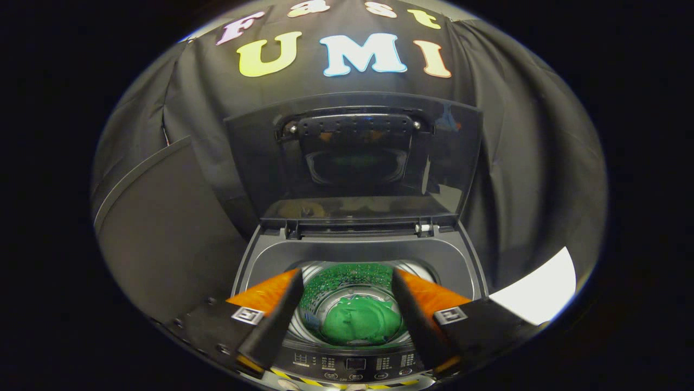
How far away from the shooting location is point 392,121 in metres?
0.182

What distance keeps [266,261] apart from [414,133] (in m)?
0.333

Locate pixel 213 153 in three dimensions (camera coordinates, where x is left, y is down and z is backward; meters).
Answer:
(0.692, -0.282, -0.657)

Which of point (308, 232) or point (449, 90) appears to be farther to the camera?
point (449, 90)

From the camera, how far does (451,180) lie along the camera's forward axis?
0.235 meters

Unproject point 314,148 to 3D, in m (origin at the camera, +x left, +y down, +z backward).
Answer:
(0.047, -0.079, -0.213)

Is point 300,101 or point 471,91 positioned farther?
point 471,91

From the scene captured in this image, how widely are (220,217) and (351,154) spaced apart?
28.0 centimetres

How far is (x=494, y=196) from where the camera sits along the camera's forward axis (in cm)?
61.7

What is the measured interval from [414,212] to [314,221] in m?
0.170

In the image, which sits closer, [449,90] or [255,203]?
[255,203]

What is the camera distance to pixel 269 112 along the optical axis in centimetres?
17.8

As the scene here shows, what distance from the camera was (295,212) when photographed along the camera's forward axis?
29.4cm

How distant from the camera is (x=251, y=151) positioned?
0.703 ft

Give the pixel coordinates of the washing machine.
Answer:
(358, 255)

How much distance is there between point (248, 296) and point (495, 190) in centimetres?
89.8

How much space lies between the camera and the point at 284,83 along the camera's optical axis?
1.844 feet

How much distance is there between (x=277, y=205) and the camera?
0.283m
